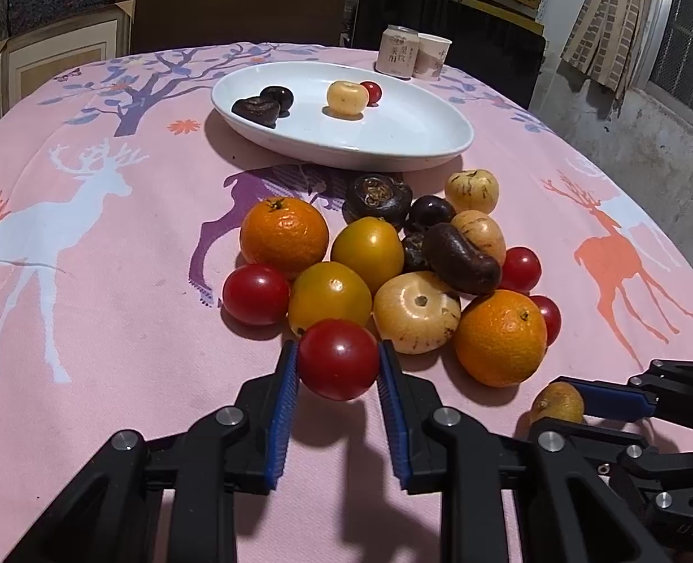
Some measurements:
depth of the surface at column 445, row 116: 0.343 meters
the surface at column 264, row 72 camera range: 0.338 meters
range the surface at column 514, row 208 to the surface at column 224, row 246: 0.244 meters
